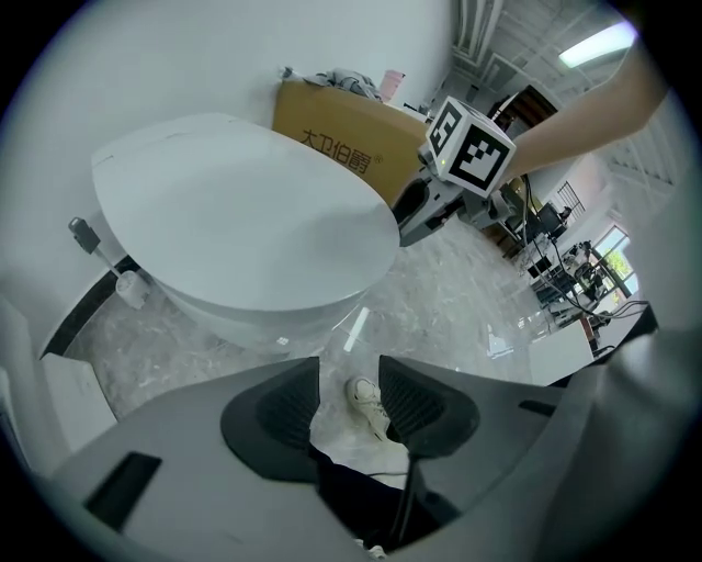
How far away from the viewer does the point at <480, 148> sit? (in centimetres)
10.1 centimetres
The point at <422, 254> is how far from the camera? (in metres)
1.149 metres
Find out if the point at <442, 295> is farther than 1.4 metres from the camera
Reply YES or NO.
NO
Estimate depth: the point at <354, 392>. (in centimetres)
44.6 centimetres
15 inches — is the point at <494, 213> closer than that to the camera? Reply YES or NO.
YES
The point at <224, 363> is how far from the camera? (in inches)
15.5 inches
